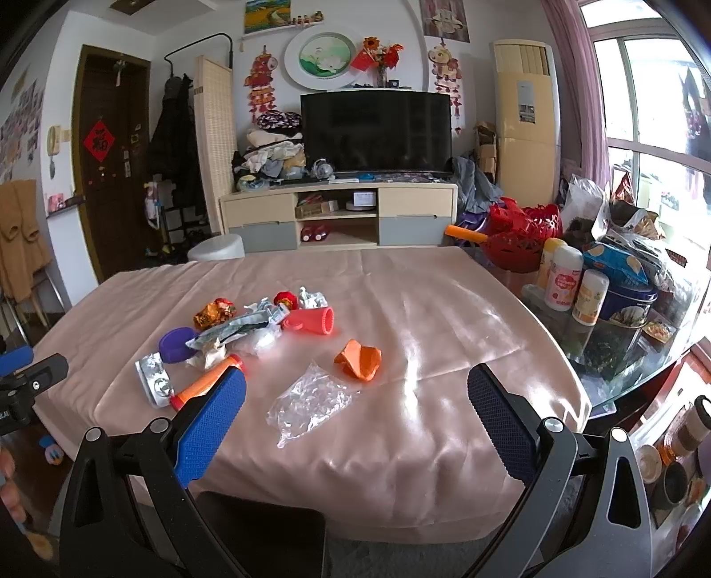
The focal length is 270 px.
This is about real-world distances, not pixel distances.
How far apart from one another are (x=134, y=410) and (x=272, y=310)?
8.99 inches

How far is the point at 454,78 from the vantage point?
1.541 metres

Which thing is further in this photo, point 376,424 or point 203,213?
point 203,213

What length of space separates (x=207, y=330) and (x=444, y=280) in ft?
1.315

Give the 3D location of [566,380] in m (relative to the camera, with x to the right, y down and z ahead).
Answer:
(0.241, 0.100, 0.230)

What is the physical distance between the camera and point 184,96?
1.465m

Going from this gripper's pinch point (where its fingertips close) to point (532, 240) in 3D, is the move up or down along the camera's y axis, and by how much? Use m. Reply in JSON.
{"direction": "up", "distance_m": 0.135}

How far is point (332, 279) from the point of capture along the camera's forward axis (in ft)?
1.683

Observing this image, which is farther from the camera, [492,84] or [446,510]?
[492,84]

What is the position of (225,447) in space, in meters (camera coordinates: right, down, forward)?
(-0.118, 0.142, 0.201)

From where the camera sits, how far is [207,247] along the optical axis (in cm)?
133.8

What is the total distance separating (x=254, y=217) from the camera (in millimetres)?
1575

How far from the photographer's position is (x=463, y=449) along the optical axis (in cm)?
19.7

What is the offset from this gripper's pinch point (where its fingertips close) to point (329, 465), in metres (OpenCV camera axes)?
(-0.022, 0.108, 0.066)

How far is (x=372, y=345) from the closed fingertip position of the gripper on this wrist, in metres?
0.208

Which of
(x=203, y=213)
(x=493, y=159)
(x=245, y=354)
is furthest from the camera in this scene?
(x=203, y=213)

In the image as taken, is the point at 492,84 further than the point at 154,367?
Yes

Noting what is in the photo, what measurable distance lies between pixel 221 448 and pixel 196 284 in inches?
16.29

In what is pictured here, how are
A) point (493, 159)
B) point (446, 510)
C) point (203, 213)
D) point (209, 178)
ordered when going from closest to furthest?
point (446, 510)
point (209, 178)
point (493, 159)
point (203, 213)

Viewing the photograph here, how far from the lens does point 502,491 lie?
213mm

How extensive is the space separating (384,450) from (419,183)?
1528 mm

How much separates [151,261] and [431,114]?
101.20 inches

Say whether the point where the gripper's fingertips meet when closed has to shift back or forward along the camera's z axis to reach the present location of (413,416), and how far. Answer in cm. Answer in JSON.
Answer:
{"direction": "forward", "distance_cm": 10.5}

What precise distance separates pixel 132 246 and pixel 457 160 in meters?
2.743

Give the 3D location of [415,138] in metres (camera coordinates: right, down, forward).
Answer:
(0.435, -1.099, 1.705)

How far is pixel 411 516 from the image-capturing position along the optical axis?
23.3cm

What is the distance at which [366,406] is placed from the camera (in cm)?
24.9
